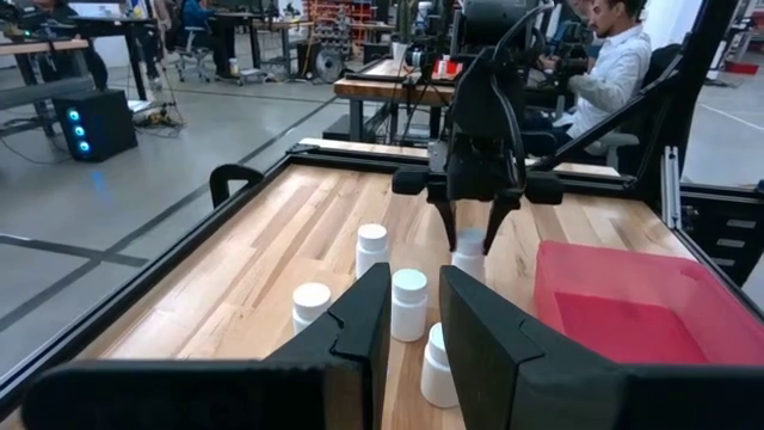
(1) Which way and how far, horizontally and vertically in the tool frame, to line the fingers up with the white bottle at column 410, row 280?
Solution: 1.4 centimeters right; 13.8 centimeters down.
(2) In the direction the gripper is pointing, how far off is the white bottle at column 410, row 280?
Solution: Approx. 25.2 centimeters.
